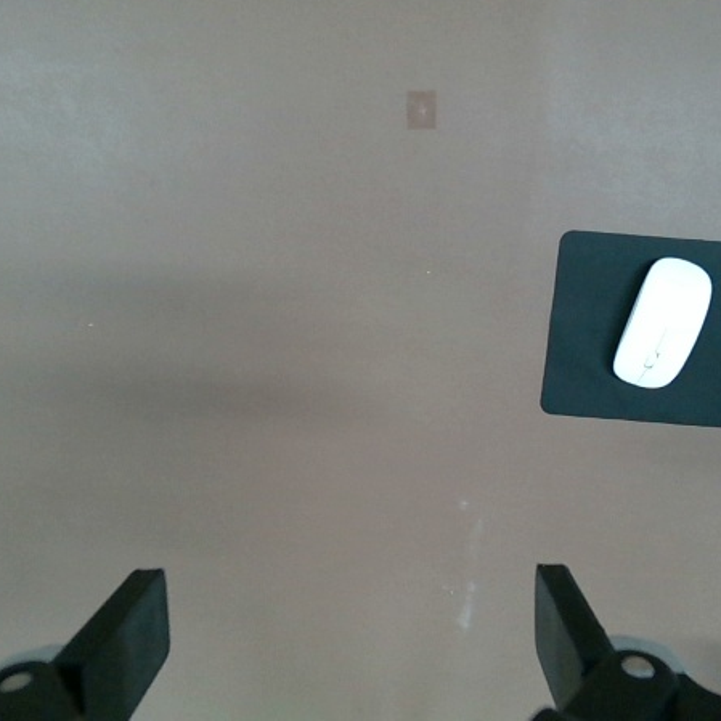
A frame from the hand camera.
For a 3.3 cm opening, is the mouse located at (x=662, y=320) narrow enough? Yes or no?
No
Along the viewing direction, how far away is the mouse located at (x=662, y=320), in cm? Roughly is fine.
51 cm
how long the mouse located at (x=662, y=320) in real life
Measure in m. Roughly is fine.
0.11 m
